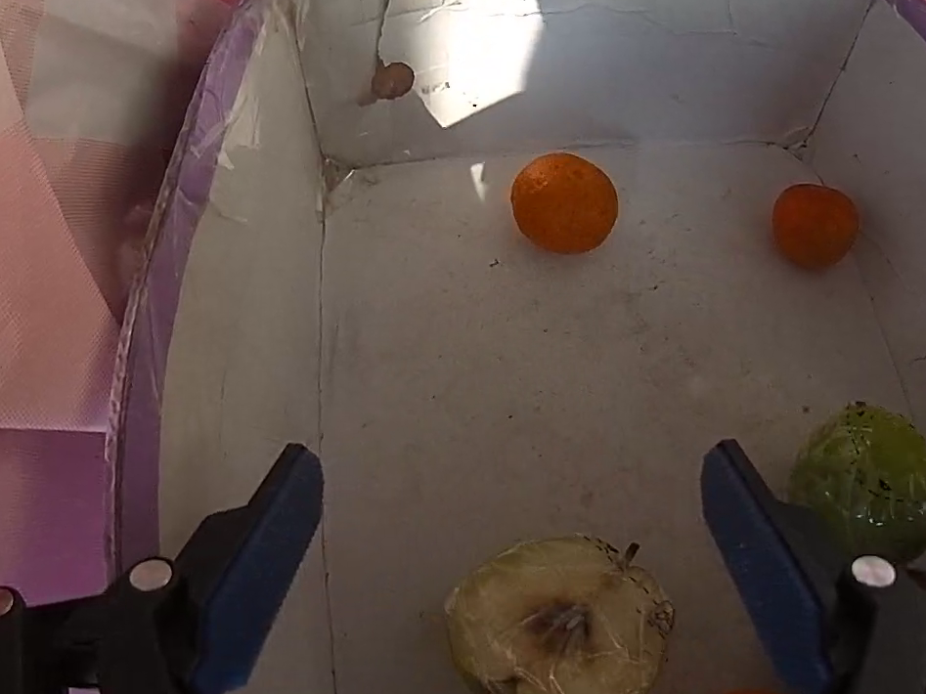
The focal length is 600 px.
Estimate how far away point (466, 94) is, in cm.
24.3
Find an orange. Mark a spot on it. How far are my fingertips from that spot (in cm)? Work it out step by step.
Where the fingertips would meet: at (511, 455), depth ~ 13.1 cm
Orange: at (562, 199), depth ~ 22.6 cm
Ahead = object depth - fingertip depth = 22.6 - 13.1 = 9.5 cm
Right of the fingertips ~ 1.9 cm
Down from the fingertips ~ -7.2 cm
Straight-line distance = sqrt(ahead**2 + right**2 + down**2) = sqrt(9.5**2 + 1.9**2 + (-7.2)**2) = 12.1 cm
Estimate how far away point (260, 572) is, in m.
0.078
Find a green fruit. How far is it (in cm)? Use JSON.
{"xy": [877, 482], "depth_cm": 15.1}
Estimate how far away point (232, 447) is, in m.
0.136
